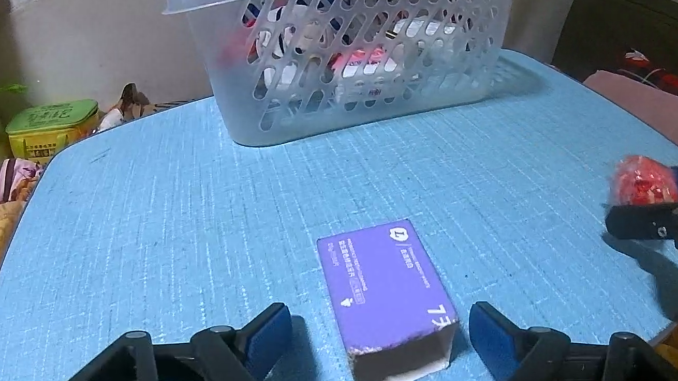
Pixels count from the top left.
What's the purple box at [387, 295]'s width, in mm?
39 millimetres
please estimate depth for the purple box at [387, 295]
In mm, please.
130 millimetres
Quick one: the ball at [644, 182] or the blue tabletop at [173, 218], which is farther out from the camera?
the blue tabletop
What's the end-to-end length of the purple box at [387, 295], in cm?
6.2 centimetres
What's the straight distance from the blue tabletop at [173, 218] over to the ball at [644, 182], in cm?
28.0 centimetres
